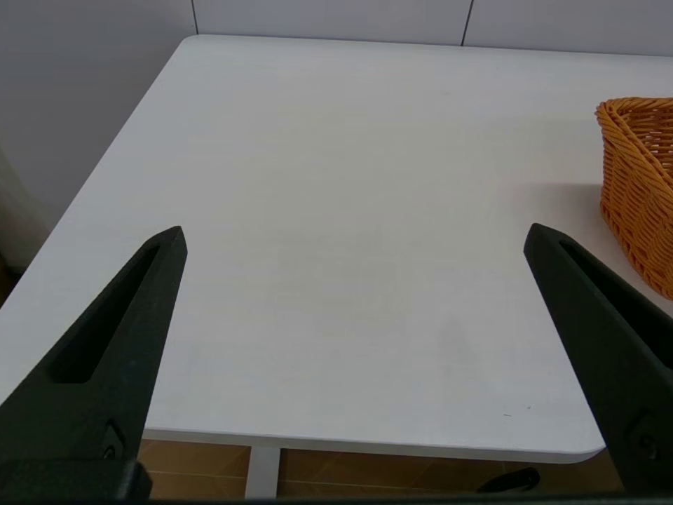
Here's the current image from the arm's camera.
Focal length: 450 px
Hey, which is nearer the camera, the surface at (31, 38) or the surface at (507, 380)?
The surface at (507, 380) is closer to the camera.

Camera-to-surface at (426, 359) range? Measure in centimetres.
Close to 31.2 cm.

Between the surface at (621, 414) and the surface at (222, 239), which is nearer the lens?
Going with the surface at (621, 414).

So how far away from us is the surface at (22, 53) in this picture? Measure in centimetres.
Close to 72.2 cm.

What is the depth value of the surface at (603, 20)? Measure in centimetres.
Around 67.4 cm.

